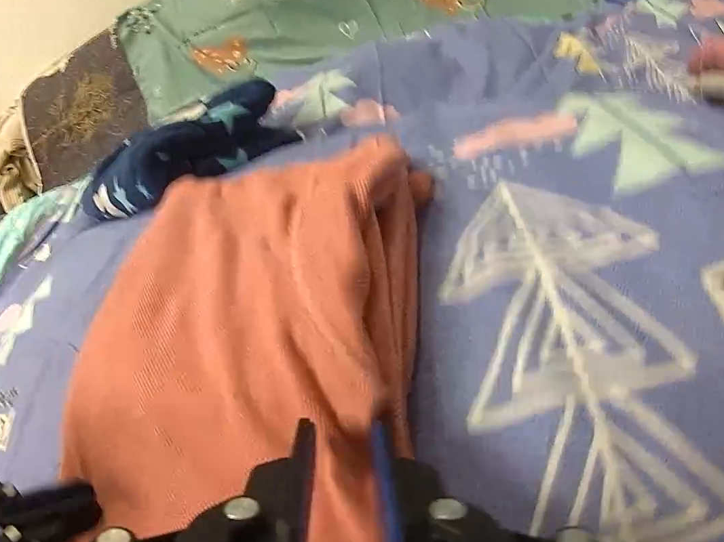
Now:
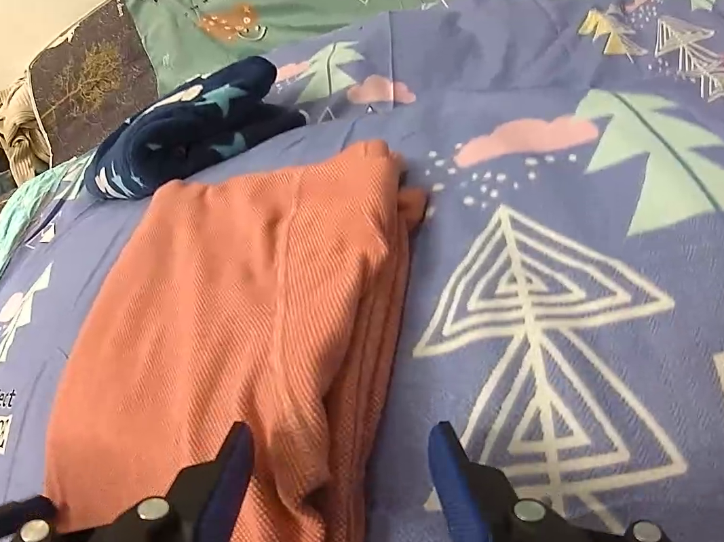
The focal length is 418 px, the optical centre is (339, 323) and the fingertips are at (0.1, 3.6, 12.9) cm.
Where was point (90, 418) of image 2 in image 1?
[110, 400]
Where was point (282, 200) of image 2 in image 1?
[299, 188]
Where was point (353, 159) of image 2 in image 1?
[365, 150]
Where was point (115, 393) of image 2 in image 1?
[136, 371]
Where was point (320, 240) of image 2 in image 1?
[339, 218]
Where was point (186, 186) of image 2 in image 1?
[201, 184]
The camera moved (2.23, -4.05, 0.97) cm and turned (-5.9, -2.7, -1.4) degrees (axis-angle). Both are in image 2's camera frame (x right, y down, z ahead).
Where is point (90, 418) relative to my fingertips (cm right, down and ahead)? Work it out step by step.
In image 1: (110, 400)
Lens distortion: too large to triangulate
Estimated depth ≈ 18.6 cm
Right of the camera ≈ -13.0 cm
Down from the camera ≈ 5.0 cm
From the fingertips = (right, down, depth) - fingertips = (-13.0, 5.0, 18.6) - (0.1, 3.6, 12.9) = (-13.1, 1.4, 5.7) cm
Between the fingers? no
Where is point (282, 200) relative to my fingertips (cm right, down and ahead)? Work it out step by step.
In image 1: (299, 188)
Lens distortion: small
Without the rotation = (299, 188) rotated by (5.9, 2.7, 1.4) degrees = (322, 138)
Shift in y = 138 - 200 = -62 px
Pixels from centre = 138 - 323 = -185 px
Depth = (focal length * move down - pixels from centre * move ahead) / shift = (418 * (-4.05) - (-185) * 0.97) / (-62) = (-1692.9 - (-179.45)) / (-62) = -1513.45 / (-62) = 24.4 cm
Right of the camera ≈ -3.5 cm
Down from the camera ≈ -7.5 cm
From the fingertips = (right, down, depth) - fingertips = (-3.5, -7.5, 24.4) - (0.1, 3.6, 12.9) = (-3.6, -11.1, 11.5) cm
Between the fingers? no
